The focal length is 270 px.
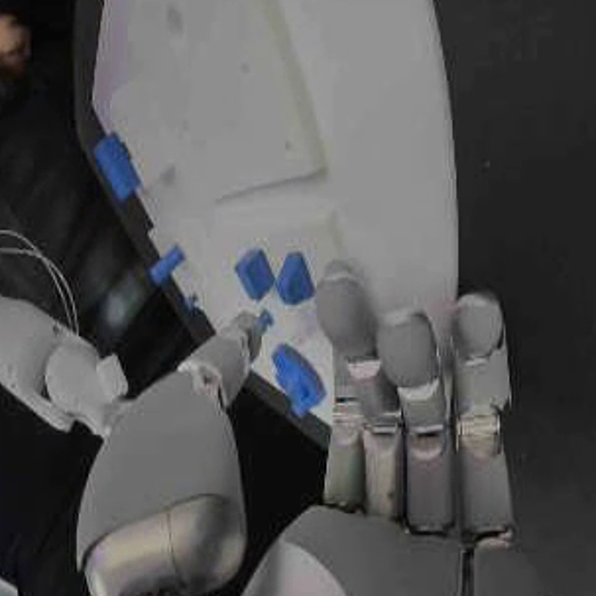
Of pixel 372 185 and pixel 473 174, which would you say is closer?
pixel 473 174

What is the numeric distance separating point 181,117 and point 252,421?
748mm

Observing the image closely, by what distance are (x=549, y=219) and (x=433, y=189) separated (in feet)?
0.130

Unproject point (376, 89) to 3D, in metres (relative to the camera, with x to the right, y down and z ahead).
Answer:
(0.025, -0.057, 0.079)

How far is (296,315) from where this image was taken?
19.8 cm

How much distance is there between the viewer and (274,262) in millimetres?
161

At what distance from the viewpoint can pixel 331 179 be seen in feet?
0.367

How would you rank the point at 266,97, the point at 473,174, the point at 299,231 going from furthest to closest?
the point at 299,231
the point at 266,97
the point at 473,174

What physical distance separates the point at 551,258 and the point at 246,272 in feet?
0.481

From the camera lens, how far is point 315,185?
4.70 inches

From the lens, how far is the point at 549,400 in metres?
0.080

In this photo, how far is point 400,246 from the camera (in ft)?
0.346

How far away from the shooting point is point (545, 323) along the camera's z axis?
71 millimetres

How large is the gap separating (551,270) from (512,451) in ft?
0.325

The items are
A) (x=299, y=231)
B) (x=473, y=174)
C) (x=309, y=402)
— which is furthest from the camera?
(x=309, y=402)

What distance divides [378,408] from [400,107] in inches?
3.31

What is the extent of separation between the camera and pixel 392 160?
0.292 ft

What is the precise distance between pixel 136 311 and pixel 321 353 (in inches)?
47.46

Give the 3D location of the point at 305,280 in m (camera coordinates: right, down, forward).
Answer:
(0.004, -0.008, 0.141)

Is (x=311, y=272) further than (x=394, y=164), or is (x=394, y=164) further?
(x=311, y=272)

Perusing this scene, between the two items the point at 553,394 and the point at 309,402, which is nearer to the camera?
the point at 553,394

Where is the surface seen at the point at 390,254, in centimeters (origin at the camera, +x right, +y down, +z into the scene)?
(3.9, -1.6, 11.1)

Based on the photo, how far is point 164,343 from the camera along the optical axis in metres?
1.314
